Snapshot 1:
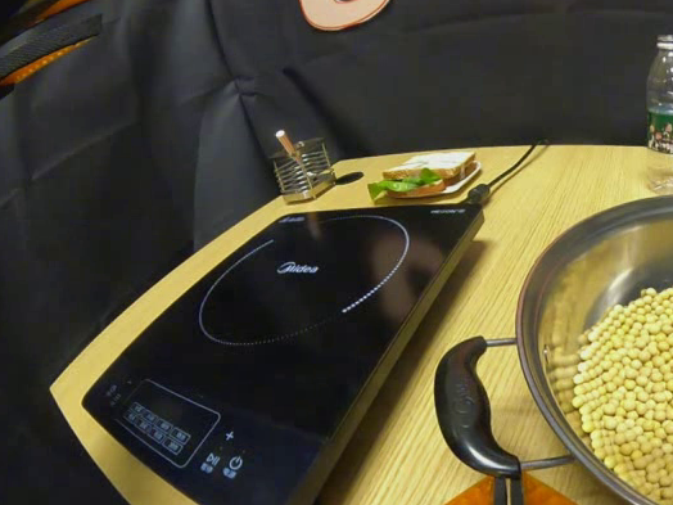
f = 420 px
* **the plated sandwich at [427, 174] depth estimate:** 0.481 m
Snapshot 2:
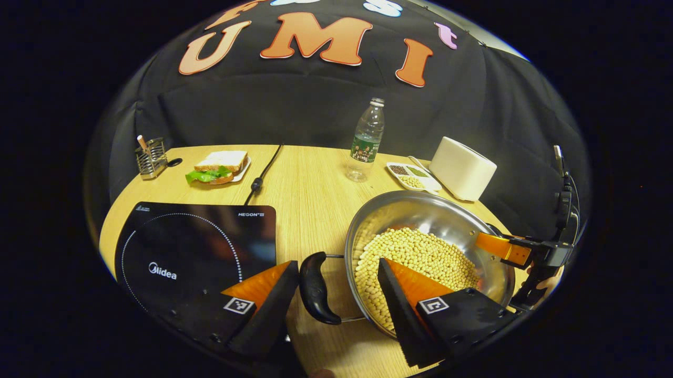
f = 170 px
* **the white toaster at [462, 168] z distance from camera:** 0.385 m
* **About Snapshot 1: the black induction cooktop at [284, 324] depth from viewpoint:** 0.276 m
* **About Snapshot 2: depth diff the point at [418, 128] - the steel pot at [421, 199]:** 0.352 m
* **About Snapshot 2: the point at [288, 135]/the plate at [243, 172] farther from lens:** The point at [288, 135]
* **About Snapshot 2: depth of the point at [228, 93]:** 0.410 m
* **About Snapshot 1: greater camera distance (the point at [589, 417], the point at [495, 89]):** The point at [495, 89]
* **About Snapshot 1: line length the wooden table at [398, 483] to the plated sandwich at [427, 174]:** 0.391 m
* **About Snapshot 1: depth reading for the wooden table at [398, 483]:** 0.186 m
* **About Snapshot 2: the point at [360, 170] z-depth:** 0.404 m
